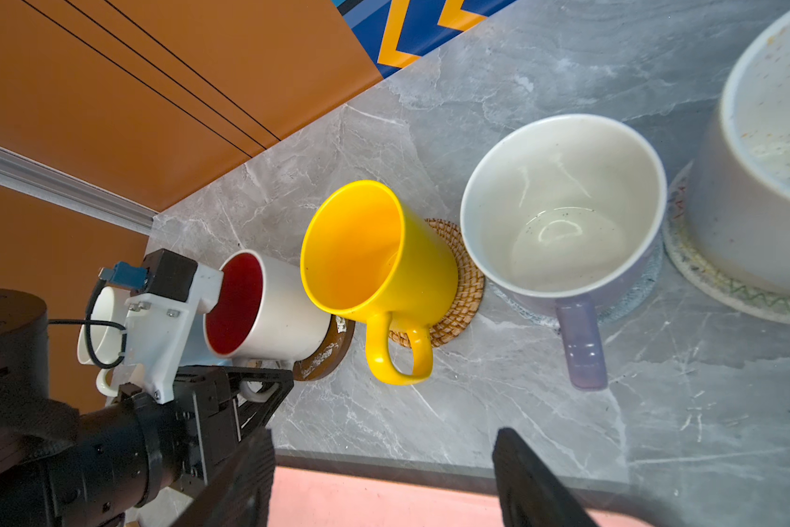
The depth of the lavender mug at (563, 209) is 224 mm.
Aligning the TCP with the brown coaster at (333, 346) requires a shift to the left.
Ignoring sideways offset, the brown coaster at (333, 346) is ahead of the fingertips along the approach axis by 171 mm.
The left-right offset of the lavender mug at (563, 209) with respect to the end effector is 126 mm right.
